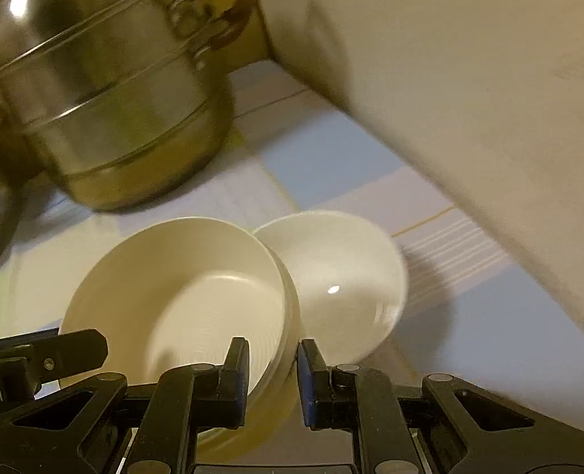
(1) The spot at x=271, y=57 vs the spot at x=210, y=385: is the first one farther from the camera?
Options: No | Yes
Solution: Yes
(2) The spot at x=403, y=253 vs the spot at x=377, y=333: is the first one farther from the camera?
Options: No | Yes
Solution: Yes
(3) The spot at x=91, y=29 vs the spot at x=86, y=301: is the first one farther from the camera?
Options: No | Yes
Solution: Yes
